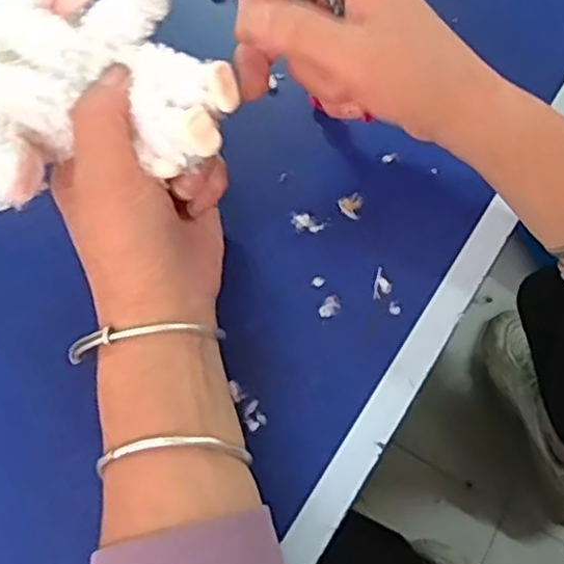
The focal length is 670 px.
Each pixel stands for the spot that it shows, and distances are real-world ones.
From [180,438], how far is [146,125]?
0.449ft

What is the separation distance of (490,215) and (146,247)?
0.188 metres

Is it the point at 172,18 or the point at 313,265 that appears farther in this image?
the point at 172,18

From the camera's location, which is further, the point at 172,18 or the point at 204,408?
the point at 172,18

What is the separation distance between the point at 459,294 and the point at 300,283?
89 millimetres

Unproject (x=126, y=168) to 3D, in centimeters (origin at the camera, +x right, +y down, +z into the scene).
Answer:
(-6.6, -5.1, 30.0)

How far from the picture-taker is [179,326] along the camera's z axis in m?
0.323

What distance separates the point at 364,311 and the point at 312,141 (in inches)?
4.29

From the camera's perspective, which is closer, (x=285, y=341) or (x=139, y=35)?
(x=139, y=35)

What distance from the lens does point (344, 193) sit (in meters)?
0.388

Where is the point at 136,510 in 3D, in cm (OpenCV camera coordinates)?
(-5.6, 8.9, 30.3)

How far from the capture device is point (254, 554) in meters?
0.313

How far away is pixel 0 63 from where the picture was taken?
300 mm

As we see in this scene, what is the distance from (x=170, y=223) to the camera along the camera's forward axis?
1.040 ft

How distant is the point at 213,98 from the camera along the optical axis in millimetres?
296

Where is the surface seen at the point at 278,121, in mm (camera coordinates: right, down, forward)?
(-2, -100, 405)

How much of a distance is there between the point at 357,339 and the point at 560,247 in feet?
0.388

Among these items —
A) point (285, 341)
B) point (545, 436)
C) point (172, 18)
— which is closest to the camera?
point (285, 341)

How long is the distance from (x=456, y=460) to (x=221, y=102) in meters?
0.689

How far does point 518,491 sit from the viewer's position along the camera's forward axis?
83.0 centimetres

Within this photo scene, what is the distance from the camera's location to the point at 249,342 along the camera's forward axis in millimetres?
375

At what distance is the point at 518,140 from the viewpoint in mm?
300

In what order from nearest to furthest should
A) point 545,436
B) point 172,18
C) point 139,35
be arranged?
point 139,35 → point 172,18 → point 545,436
